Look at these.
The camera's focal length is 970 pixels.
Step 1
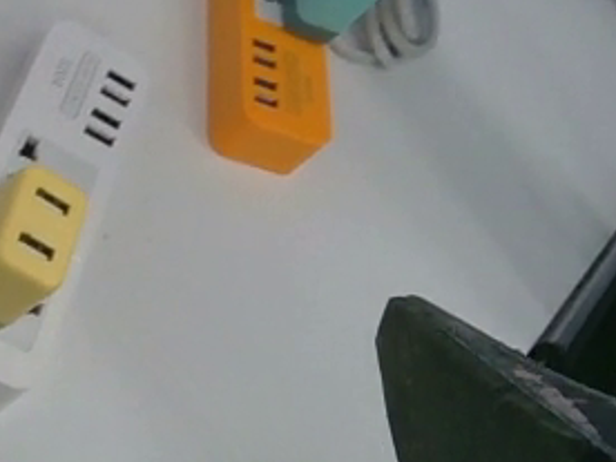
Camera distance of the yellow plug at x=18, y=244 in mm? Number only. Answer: 279
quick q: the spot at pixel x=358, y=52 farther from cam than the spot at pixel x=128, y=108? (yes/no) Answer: yes
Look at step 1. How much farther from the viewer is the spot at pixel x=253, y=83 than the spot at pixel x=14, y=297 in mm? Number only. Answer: 151
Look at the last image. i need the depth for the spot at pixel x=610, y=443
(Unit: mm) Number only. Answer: 96
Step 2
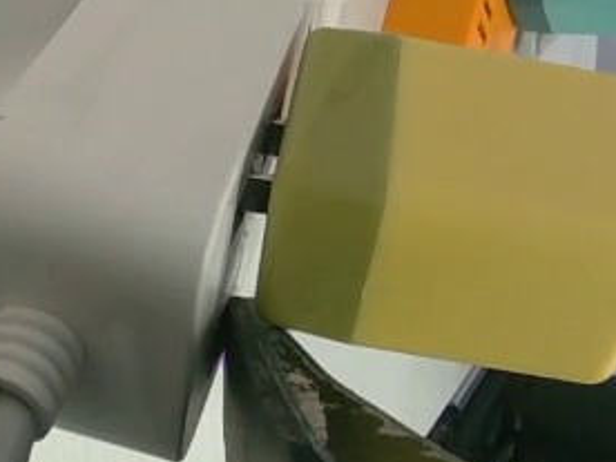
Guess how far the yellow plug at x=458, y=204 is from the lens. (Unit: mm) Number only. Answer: 117
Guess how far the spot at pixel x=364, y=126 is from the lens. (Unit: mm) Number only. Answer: 125
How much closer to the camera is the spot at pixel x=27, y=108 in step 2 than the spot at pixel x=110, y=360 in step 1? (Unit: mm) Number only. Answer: 257
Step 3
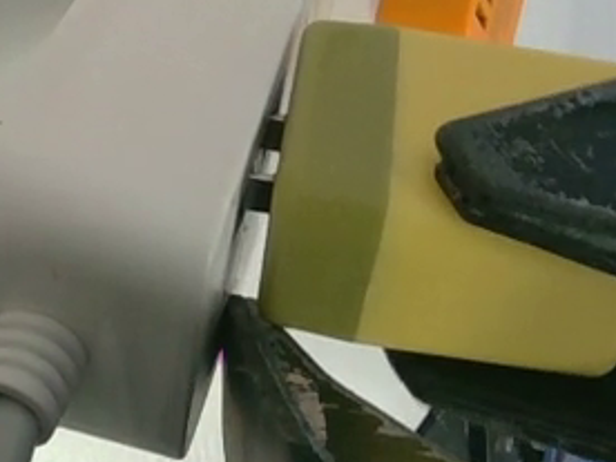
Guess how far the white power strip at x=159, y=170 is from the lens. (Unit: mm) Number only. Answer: 113
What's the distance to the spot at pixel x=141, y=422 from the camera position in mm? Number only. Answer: 124
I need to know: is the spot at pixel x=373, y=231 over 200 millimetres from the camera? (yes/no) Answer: no
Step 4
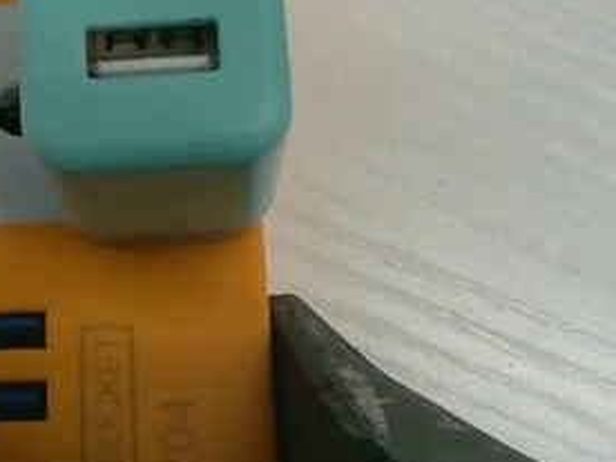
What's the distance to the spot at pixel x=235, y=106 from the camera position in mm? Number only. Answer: 87
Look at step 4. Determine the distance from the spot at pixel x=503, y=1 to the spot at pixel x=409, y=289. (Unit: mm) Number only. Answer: 55
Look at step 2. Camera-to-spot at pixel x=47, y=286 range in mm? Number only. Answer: 113
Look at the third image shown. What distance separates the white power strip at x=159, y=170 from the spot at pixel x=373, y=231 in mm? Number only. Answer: 26
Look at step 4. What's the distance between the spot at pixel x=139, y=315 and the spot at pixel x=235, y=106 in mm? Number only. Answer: 47
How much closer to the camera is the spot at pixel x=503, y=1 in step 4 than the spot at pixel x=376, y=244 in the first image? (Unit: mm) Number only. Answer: 309
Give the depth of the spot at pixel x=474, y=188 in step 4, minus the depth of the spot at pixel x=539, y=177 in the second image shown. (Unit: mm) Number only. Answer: 47
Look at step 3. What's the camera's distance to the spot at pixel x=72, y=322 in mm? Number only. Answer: 116
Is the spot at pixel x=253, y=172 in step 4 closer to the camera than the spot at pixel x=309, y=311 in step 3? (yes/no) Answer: yes
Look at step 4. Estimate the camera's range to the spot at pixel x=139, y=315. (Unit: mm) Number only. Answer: 125
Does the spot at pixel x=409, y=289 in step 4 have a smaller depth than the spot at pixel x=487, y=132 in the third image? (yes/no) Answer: no
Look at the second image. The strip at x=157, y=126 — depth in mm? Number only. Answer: 117
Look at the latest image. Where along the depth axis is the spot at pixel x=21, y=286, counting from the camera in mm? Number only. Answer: 124
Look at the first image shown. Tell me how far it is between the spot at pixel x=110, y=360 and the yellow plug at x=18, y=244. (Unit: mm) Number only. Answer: 104
